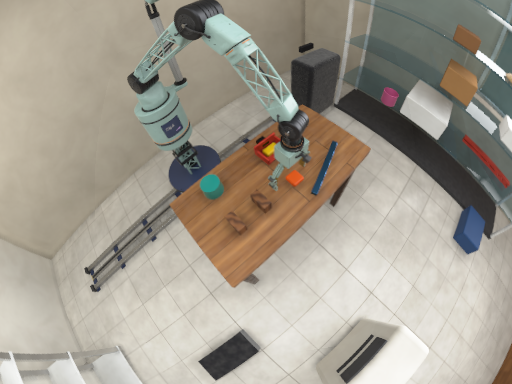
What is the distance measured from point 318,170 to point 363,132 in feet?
4.853

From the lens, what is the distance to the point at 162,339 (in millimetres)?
1281

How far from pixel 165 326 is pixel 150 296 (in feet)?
0.972

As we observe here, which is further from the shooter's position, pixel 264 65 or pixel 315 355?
pixel 264 65

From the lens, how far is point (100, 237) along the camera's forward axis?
1.782 m

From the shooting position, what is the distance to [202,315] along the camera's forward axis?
1375 mm

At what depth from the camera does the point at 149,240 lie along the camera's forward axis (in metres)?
1.700

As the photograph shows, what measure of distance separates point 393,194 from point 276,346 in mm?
1674

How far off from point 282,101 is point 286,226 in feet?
1.760

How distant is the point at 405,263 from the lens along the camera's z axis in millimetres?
1356

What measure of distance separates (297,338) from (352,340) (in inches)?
16.15

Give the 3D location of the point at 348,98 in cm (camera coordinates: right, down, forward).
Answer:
(118.9, -120.2, 227.0)

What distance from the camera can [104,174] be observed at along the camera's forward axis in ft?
5.973

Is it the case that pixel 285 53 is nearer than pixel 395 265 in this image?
No

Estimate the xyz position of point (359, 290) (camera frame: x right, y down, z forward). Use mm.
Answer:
(805, 766, 1332)

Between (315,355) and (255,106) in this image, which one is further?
(255,106)

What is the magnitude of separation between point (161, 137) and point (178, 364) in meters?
1.750

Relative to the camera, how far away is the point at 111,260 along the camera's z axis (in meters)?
1.622

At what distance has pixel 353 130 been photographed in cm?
206.9

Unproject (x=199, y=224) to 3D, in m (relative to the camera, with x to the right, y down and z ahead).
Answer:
(-0.269, 0.155, 0.946)

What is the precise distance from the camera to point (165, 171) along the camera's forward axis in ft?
6.808

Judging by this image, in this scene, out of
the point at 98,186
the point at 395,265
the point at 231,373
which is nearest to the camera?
the point at 231,373

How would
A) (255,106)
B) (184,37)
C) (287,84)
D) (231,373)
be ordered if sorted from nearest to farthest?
(184,37)
(231,373)
(255,106)
(287,84)
